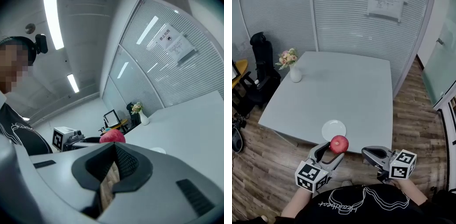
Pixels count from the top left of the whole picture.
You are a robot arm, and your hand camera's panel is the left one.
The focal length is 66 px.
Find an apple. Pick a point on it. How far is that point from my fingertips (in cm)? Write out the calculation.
Where the fingertips would meet: pixel (112, 141), depth ≈ 10.7 cm
Apple: pixel (111, 137), depth ≈ 16.4 cm
Ahead = object depth − fingertip depth = 16.4 − 10.7 = 5.7 cm
Right of the fingertips ≈ -0.5 cm
Down from the fingertips ≈ 1.5 cm
Straight-line distance = √(ahead² + right² + down²) = √(5.7² + (-0.5)² + 1.5²) = 5.9 cm
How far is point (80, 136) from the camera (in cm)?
23.0
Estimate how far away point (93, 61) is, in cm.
261.4
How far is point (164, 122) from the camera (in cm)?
59.7
